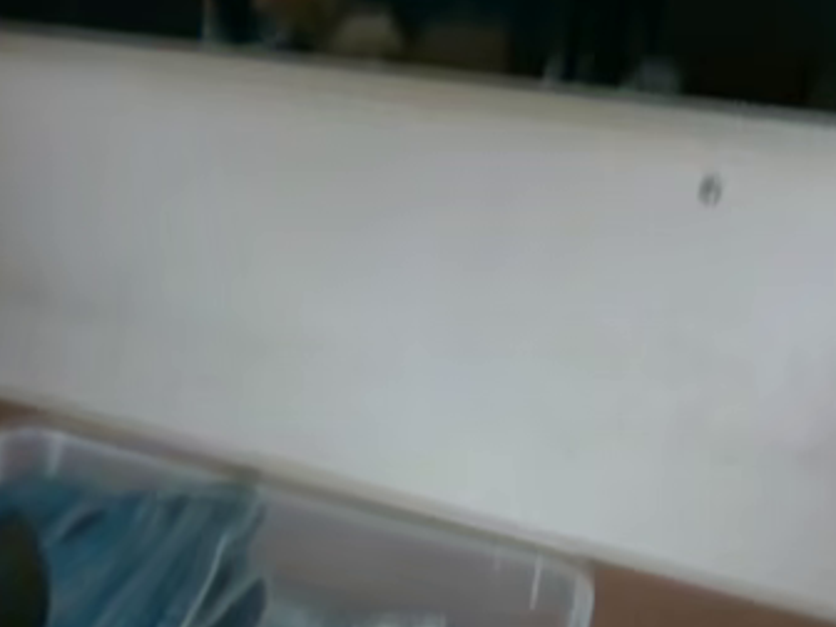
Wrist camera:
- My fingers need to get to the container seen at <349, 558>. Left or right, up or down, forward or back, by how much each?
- Left by 5 cm, down by 30 cm and forward by 30 cm.
